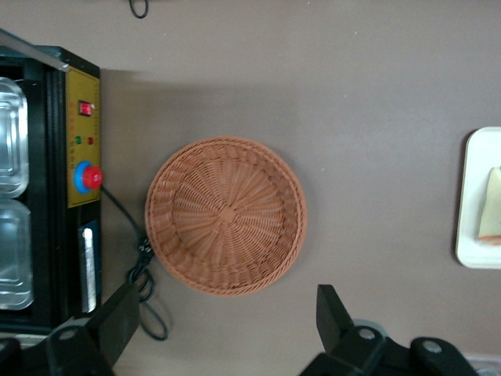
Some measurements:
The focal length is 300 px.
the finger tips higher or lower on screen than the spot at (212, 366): higher
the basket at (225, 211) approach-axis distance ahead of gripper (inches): 16.6
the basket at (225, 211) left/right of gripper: left
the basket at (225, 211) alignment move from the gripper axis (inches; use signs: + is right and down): (-1.5, 2.2)
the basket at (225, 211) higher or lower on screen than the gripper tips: higher
